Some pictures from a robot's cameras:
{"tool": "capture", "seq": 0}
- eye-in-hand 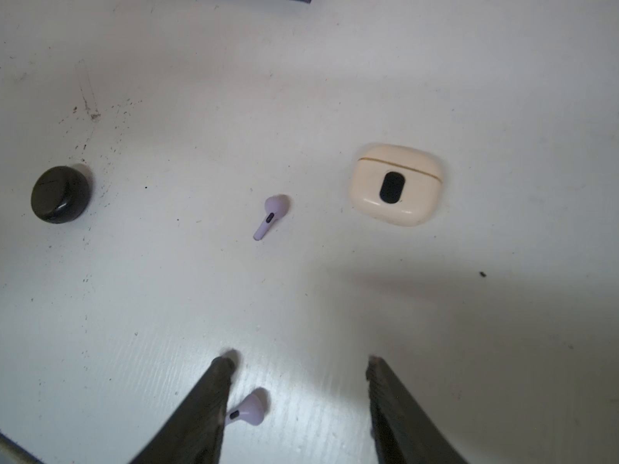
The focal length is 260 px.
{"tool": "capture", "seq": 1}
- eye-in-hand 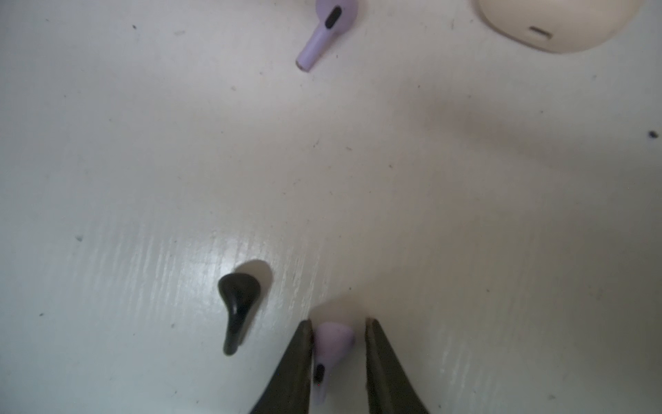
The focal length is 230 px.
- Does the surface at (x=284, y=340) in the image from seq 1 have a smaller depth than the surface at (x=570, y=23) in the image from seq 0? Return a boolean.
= true
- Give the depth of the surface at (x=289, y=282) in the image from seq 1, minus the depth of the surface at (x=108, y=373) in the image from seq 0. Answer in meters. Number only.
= -0.091
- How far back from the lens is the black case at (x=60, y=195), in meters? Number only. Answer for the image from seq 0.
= 0.210
